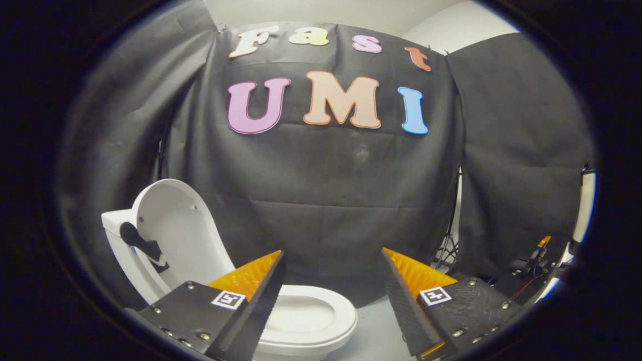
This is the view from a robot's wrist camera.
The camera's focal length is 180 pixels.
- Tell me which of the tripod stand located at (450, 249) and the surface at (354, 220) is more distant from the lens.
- the tripod stand located at (450, 249)
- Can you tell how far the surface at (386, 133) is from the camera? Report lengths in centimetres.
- 80.0cm
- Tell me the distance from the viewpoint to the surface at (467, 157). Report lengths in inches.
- 32.8in
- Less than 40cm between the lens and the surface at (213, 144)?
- no
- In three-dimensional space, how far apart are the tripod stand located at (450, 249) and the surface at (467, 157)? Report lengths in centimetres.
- 76.9cm
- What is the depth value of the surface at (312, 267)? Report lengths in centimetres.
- 77.6cm
